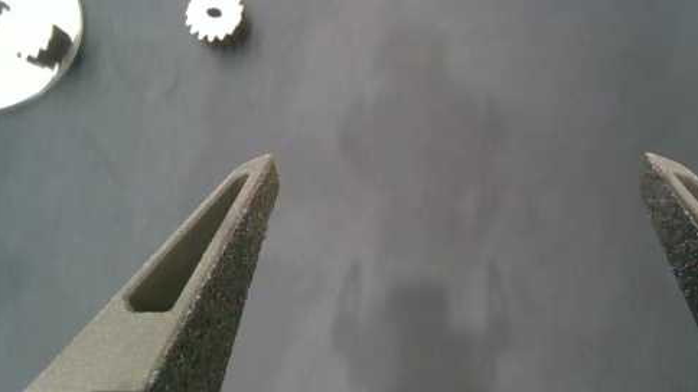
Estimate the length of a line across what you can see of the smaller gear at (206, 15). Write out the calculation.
Physical size ≈ 4.4 cm
Edges: (186, 15), (245, 15)
Size in pixels = 245 - 186 = 59 px
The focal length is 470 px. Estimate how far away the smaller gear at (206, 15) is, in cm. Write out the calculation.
Depth = focal length * physical size / size in pixels = 470 * 4.4 / 59 = 35.1 cm
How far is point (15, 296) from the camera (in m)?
0.340
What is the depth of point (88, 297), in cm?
34.2
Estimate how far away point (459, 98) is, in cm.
37.3
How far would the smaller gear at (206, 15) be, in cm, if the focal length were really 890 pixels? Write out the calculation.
Depth = focal length * physical size / size in pixels = 890 * 4.4 / 59 = 66.4 cm
